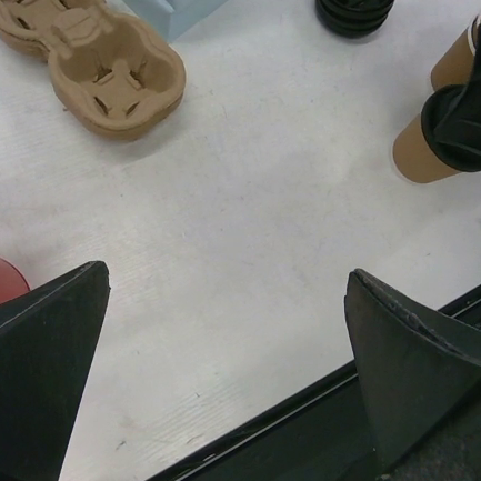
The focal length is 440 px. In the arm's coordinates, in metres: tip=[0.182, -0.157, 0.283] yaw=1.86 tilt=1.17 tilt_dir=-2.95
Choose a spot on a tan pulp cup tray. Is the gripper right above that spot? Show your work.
Tan pulp cup tray: at (117, 74)
Spot straight below the gripper: (170, 319)
Gap right in the image ≈ -0.066 m
Gap up in the image ≈ 0.230 m
Image right, in the arm's axes = (cos(yaw), sin(yaw)) = (cos(1.86), sin(1.86)) = (-0.285, 0.958)
Image up, in the arm's axes = (-sin(yaw), cos(yaw)) = (-0.958, -0.285)
Move = gap right × image right + gap up × image up = -0.066 × (-0.285, 0.958) + 0.230 × (-0.958, -0.285) = (-0.202, -0.129) m
New position = tip + move = (0.182, -0.157) + (-0.202, -0.129) = (-0.020, -0.286) m
Distance to move = √((-0.202)² + (-0.129)²) = 0.240 m
Lined up (within 0.02 m)? 0.240 ≥ 0.02, so no
